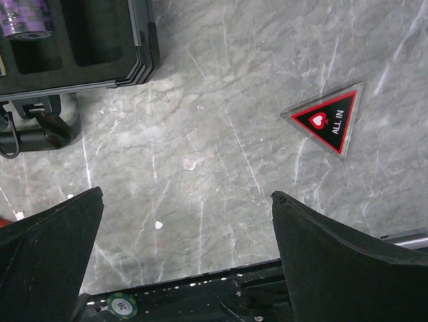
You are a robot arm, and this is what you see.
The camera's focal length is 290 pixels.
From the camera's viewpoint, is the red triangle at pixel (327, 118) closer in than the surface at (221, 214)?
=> yep
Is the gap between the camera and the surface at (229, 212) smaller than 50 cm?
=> yep
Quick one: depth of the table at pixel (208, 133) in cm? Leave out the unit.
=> 27.9
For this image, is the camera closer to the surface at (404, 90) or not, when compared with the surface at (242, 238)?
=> yep
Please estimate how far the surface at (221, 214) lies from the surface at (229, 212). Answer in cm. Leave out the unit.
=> 0.9
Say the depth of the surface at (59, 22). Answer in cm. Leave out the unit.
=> 20.9
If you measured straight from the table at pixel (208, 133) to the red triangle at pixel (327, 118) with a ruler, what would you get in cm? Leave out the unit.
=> 10.6
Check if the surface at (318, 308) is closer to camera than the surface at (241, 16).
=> yep
